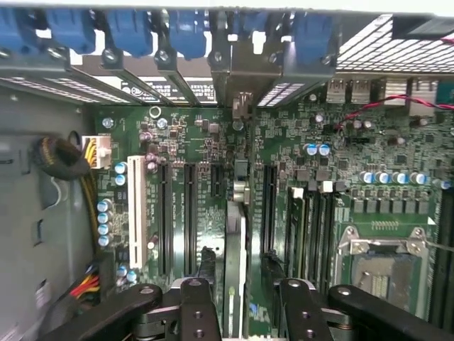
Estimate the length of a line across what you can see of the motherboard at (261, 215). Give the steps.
Real size ≈ 27.1 cm
Opposite edges: (100, 224), (440, 207)
Size in the image = sqrt((440 - 100)^2 + (224 - 207)^2) = 340 px
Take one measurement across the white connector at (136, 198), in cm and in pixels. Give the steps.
Real size ≈ 8.5 cm
Opposite edges: (135, 155), (138, 268)
Size in the image = sqrt((138 - 135)^2 + (268 - 155)^2) = 113 px
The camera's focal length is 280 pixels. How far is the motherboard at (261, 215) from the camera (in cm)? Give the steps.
Distance from the camera = focal length * real size / size in the image = 280 * 27.1 / 340 = 22.3 cm
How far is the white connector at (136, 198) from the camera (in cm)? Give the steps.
Distance from the camera = focal length * real size / size in the image = 280 * 8.5 / 113 = 21.1 cm
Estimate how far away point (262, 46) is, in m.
0.103
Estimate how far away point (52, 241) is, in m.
0.176
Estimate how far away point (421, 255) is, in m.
0.226
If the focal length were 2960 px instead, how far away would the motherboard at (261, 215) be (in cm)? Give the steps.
Distance from the camera = focal length * real size / size in the image = 2960 * 27.1 / 340 = 235.9 cm
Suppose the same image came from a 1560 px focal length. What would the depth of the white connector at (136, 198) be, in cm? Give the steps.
Distance from the camera = focal length * real size / size in the image = 1560 * 8.5 / 113 = 117.3 cm
